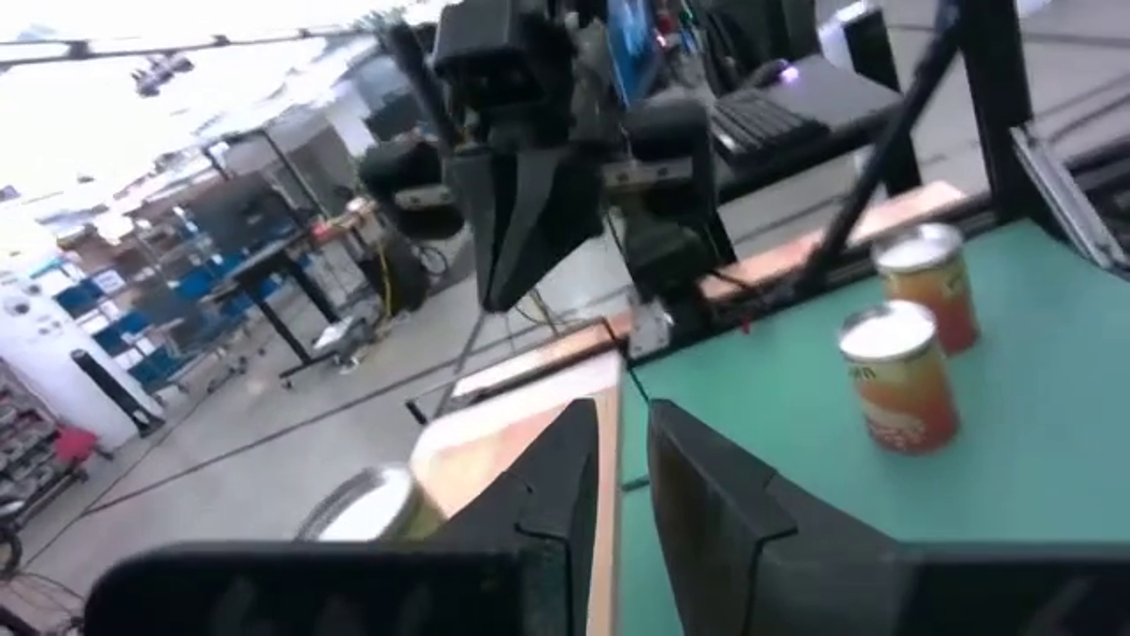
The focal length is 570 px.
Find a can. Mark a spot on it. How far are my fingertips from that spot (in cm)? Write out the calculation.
Where the fingertips would meet: at (623, 423), depth ≈ 11.0 cm
Can: at (888, 334), depth ≈ 41.6 cm
Forward = object depth - fingertip depth = 41.6 - 11.0 = 30.6 cm
Right of the fingertips ≈ 22.3 cm
Down from the fingertips ≈ -1.1 cm
Total distance = sqrt(forward^2 + right^2 + down^2) = sqrt(30.6^2 + 22.3^2 + (-1.1)^2) = 37.9 cm
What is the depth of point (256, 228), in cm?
402.0
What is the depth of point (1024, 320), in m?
0.49
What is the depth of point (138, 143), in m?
4.71
